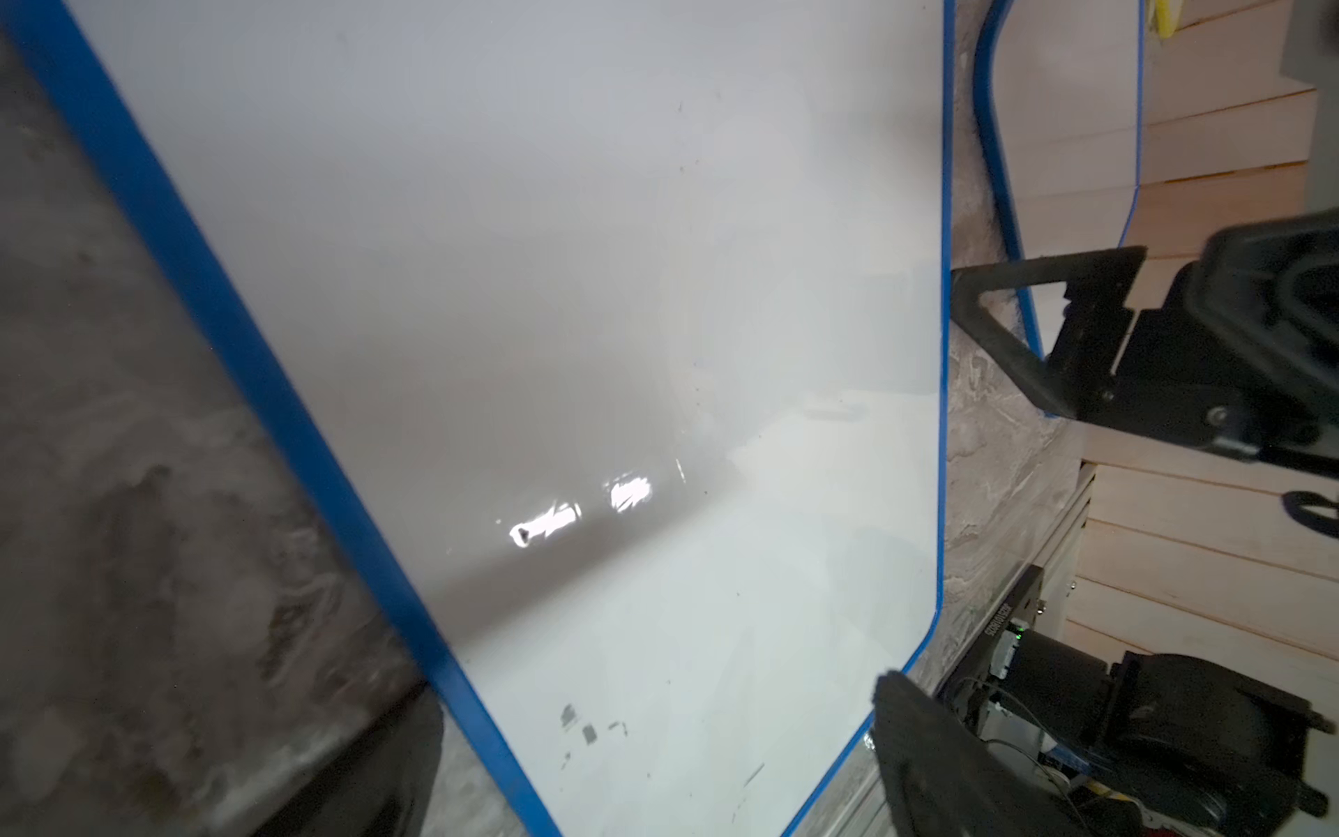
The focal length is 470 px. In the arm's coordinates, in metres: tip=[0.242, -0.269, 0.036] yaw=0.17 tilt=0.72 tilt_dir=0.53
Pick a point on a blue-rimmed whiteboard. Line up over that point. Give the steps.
Blue-rimmed whiteboard: pixel (551, 251)
Where the gripper would land: (599, 637)
Offset right in the image: about -0.008 m
Offset up in the image: about 0.082 m
Image right, in the arm's axes = (cos(yaw), sin(yaw)) = (cos(0.17), sin(0.17)) = (0.986, 0.169)
Image up, in the arm's axes = (-sin(yaw), cos(yaw)) = (-0.169, 0.986)
Move = offset right * image right + offset up * image up = -0.008 * (0.986, 0.169) + 0.082 * (-0.169, 0.986) = (-0.022, 0.080) m
Goal = tip + move = (0.242, -0.269) + (-0.022, 0.080) = (0.220, -0.189) m
Length of the move = sqrt((-0.022)^2 + 0.080^2) = 0.083 m
Lined up before moving (within 0.02 m)? 0.083 >= 0.02, so no
